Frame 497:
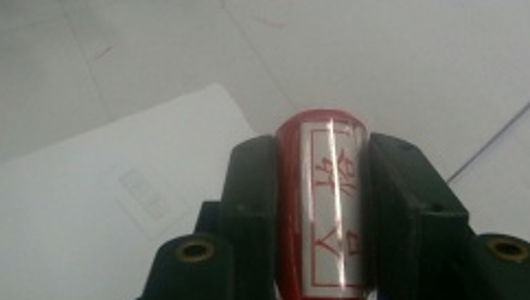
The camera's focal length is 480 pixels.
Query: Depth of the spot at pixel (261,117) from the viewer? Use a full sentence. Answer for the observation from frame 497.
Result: The estimated depth of the spot at pixel (261,117) from the camera is 25.8 centimeters.
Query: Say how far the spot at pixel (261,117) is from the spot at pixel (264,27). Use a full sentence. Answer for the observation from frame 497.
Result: Going straight from the spot at pixel (261,117) to the spot at pixel (264,27) covers 7.0 centimeters.
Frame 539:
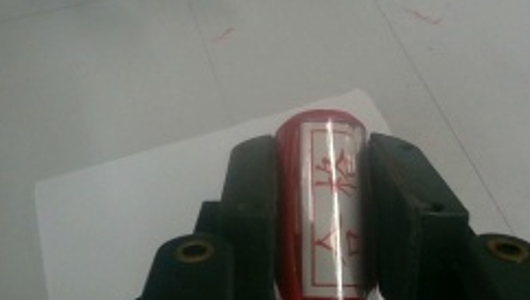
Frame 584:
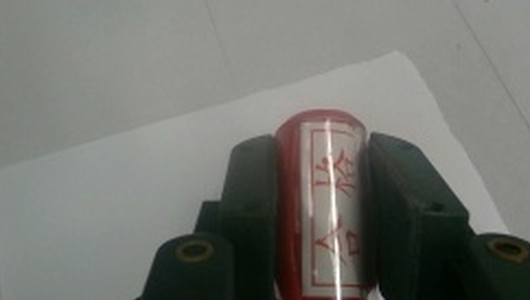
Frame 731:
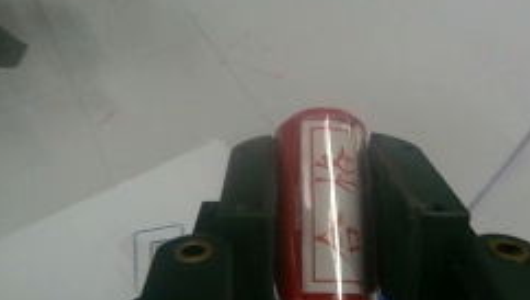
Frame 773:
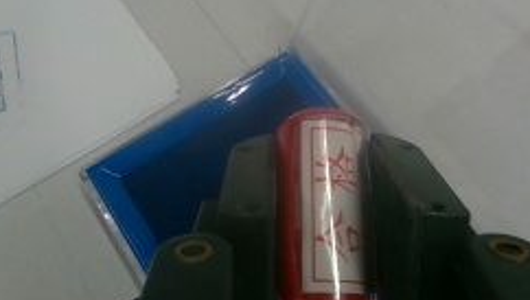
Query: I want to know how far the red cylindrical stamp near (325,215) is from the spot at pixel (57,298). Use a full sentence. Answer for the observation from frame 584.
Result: The vector from the red cylindrical stamp near (325,215) to the spot at pixel (57,298) has a length of 9.1 centimeters.
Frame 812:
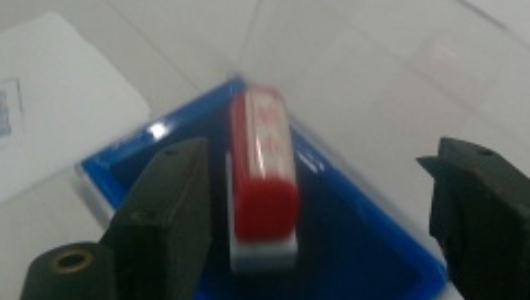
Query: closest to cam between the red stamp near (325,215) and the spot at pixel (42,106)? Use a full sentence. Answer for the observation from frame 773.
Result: Checking the red stamp near (325,215) against the spot at pixel (42,106), the one with less depth is the red stamp near (325,215).
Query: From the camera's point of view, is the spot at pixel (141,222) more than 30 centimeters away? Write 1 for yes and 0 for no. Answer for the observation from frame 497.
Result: 0
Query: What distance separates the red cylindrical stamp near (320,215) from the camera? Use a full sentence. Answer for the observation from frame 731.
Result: The camera sees the red cylindrical stamp near (320,215) at a depth of 8.7 centimeters.
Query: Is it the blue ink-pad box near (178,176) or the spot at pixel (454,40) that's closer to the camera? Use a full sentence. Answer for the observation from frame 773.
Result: Looking at the blue ink-pad box near (178,176) and the spot at pixel (454,40), what sits nearer the lens is the blue ink-pad box near (178,176).
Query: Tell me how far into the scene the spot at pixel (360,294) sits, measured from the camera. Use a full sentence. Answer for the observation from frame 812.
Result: The distance from the camera to the spot at pixel (360,294) is 17.1 centimeters.
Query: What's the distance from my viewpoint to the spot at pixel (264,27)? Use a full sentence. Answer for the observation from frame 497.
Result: Along the camera's viewing axis, the spot at pixel (264,27) is 29.6 centimeters out.
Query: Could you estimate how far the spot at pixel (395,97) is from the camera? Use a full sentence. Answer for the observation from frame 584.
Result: Seen from the camera, the spot at pixel (395,97) lies at a depth of 16.3 centimeters.
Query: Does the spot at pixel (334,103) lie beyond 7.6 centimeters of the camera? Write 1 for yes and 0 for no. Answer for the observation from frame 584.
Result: 1
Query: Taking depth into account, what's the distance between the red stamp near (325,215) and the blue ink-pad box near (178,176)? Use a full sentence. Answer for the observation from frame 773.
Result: From the red stamp near (325,215) to the blue ink-pad box near (178,176) it is 7.9 centimeters.
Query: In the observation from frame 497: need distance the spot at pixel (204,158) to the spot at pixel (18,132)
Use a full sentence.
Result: The Euclidean distance from the spot at pixel (204,158) to the spot at pixel (18,132) measures 9.6 centimeters.
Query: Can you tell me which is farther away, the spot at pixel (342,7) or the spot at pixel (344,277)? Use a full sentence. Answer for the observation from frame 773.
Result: Looking at the spot at pixel (342,7) and the spot at pixel (344,277), the one further back is the spot at pixel (342,7).
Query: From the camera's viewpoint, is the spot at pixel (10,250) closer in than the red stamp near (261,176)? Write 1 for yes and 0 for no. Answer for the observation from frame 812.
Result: 0
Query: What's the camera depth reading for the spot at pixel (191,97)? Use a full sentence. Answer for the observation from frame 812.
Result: The camera's distance to the spot at pixel (191,97) comes out to 24.5 centimeters.
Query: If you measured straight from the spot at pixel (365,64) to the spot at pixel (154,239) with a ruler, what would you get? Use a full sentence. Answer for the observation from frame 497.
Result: A string stretched from the spot at pixel (365,64) to the spot at pixel (154,239) would measure 15.8 centimeters.
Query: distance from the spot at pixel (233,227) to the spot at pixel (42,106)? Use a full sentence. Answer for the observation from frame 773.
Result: The spot at pixel (42,106) lies at a distance from the spot at pixel (233,227) of about 13.6 centimeters.
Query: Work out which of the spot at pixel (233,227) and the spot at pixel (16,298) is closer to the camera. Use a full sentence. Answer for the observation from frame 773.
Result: The nearer to the camera, of the spot at pixel (233,227) and the spot at pixel (16,298), is the spot at pixel (233,227).
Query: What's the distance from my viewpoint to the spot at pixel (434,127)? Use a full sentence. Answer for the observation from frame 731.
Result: The camera is separated from the spot at pixel (434,127) by 26.3 centimeters.
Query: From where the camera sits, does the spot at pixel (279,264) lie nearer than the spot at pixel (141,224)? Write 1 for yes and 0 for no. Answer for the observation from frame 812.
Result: 0
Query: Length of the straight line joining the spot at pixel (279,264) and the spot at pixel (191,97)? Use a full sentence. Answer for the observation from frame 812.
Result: The straight-line distance between the spot at pixel (279,264) and the spot at pixel (191,97) is 11.1 centimeters.
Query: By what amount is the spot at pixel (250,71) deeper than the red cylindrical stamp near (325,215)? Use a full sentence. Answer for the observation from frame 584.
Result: The depth gap between the red cylindrical stamp near (325,215) and the farther spot at pixel (250,71) is 8.1 centimeters.
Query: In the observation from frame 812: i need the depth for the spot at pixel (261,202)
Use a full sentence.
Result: The camera's distance to the spot at pixel (261,202) comes out to 14.3 centimeters.
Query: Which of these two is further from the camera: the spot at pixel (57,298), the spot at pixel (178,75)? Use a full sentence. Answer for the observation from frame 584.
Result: Between the spot at pixel (57,298) and the spot at pixel (178,75), the greater distance from the camera belongs to the spot at pixel (178,75).
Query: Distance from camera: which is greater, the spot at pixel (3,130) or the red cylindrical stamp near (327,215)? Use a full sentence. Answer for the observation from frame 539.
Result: Of the spot at pixel (3,130) and the red cylindrical stamp near (327,215), the more distant from the viewpoint is the spot at pixel (3,130).
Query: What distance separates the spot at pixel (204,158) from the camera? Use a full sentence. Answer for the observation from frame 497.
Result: The depth of the spot at pixel (204,158) is 24.1 centimeters.
